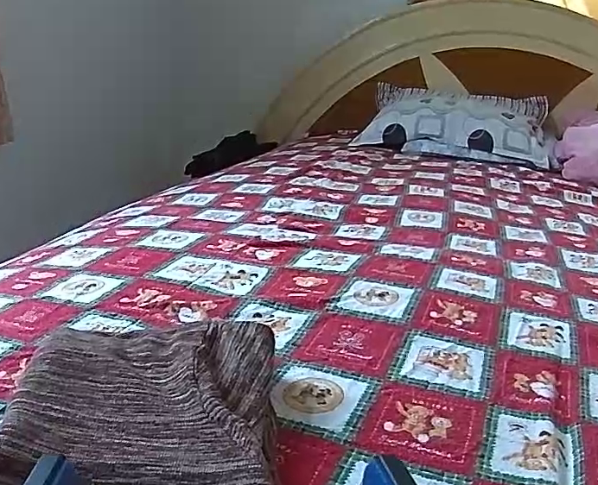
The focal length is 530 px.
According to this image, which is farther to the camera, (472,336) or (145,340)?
(472,336)

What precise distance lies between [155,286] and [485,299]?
0.401 m

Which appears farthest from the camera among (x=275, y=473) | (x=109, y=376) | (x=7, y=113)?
(x=7, y=113)

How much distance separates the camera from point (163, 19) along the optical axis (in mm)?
2168

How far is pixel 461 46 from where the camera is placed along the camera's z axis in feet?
5.681

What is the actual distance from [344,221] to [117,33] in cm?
149.1

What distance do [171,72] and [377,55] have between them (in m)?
0.921

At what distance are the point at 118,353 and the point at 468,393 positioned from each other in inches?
11.68

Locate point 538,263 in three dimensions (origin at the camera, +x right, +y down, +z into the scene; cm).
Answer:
(35.9, 2.0, 73.7)

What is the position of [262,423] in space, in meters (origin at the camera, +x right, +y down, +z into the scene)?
(-0.024, 0.128, 0.361)

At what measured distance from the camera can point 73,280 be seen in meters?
0.652

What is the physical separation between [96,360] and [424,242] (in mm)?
588

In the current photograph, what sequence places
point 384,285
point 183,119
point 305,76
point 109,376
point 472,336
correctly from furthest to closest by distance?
point 183,119, point 305,76, point 384,285, point 472,336, point 109,376

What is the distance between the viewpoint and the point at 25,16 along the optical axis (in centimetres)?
150.3

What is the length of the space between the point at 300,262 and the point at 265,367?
31.4 centimetres

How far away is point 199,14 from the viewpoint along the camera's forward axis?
6.917ft

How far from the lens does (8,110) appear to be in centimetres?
147.2

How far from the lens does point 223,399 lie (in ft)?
1.234

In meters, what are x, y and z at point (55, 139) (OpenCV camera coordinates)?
(-0.831, -0.385, 1.698)

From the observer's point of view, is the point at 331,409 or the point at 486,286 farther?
the point at 486,286

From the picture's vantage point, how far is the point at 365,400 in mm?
422

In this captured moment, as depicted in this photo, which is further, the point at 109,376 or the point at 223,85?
the point at 223,85

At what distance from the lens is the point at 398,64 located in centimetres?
183.7
